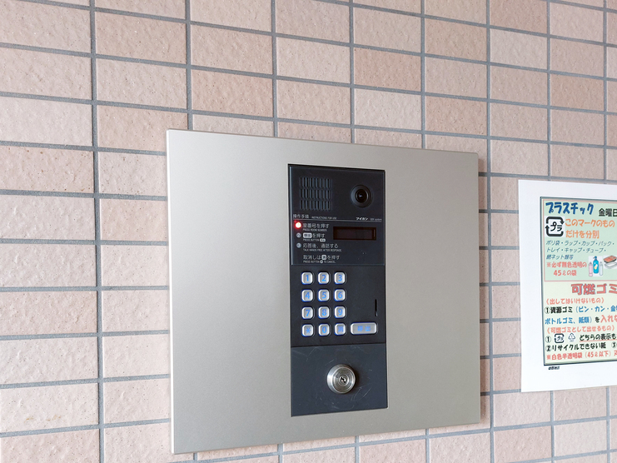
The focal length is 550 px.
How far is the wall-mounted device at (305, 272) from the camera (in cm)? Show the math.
Opposite edges: (311, 140), (311, 441)
True span ≈ 37.0 cm
Span in the image = 441 - 140 = 301 px
Distance from the camera = focal length × true span / span in the image = 550 × 37.0 / 301 = 67.6 cm
